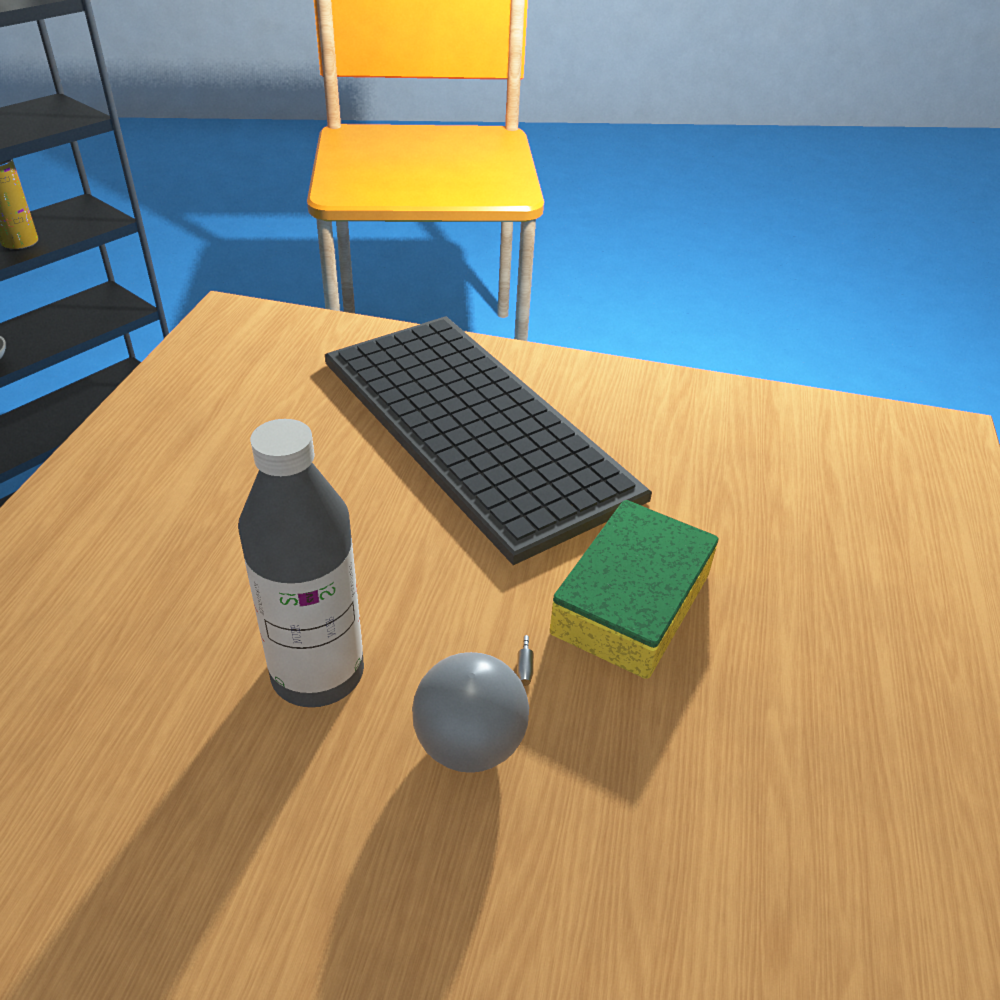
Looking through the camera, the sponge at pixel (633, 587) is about 58.8 centimeters away.
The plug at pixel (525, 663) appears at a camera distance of 57.3 centimeters.
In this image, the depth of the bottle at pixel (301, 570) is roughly 47.5 centimeters.
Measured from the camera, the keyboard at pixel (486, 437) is 73.3 centimeters away.
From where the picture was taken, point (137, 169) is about 284.2 centimeters away.
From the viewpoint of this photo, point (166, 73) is 307.8 centimeters away.
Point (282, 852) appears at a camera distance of 48.6 centimeters.
